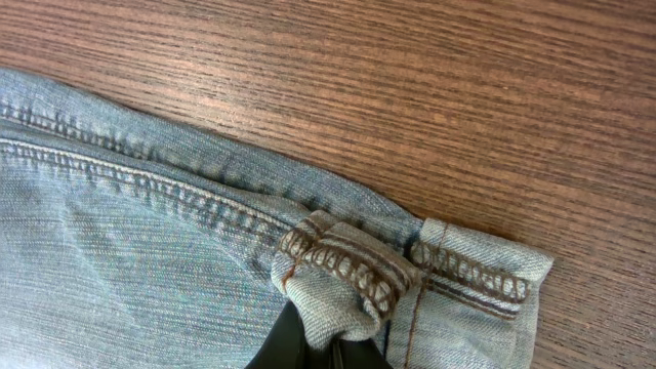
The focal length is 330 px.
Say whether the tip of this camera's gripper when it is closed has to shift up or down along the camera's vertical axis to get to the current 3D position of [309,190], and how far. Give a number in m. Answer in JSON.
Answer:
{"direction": "up", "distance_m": 0.033}

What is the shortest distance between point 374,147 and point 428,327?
0.191 feet

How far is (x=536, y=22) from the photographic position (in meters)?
0.095

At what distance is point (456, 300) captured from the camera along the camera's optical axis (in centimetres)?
9.8

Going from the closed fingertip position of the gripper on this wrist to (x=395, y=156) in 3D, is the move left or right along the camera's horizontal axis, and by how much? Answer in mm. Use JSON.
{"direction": "right", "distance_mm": 23}

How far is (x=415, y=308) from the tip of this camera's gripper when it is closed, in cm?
2.8

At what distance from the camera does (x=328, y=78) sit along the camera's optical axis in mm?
110

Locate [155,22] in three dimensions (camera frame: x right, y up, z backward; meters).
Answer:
(-0.065, 0.062, -0.127)

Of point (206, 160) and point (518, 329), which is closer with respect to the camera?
point (518, 329)

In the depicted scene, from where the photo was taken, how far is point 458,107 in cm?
10.1

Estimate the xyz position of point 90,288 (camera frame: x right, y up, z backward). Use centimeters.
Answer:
(-9.4, -4.2, -13.3)

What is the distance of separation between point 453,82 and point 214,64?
0.083 metres

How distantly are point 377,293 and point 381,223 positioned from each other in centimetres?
2.6

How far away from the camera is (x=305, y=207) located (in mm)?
111

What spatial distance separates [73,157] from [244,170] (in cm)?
7.3

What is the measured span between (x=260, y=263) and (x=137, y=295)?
5.6 cm

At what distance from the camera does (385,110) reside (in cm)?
10.6

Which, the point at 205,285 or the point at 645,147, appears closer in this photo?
the point at 645,147

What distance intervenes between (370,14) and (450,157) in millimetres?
52

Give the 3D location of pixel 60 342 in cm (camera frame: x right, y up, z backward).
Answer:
(-11.2, -6.8, -14.0)

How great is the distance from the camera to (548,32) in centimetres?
9.4

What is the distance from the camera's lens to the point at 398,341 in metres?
0.103

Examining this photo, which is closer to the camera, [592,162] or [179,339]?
[592,162]

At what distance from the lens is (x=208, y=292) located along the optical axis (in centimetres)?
12.0

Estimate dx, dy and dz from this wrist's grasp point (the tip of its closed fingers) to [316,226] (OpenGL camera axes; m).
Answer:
(-0.002, 0.022, -0.005)
